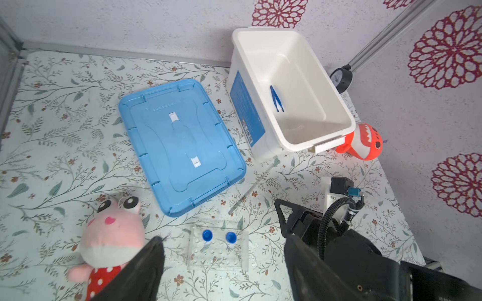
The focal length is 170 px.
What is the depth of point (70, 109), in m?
0.423
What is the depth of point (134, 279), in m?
0.068
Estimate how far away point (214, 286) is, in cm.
37.0
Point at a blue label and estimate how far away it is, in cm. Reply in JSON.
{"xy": [246, 108], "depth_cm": 46.1}
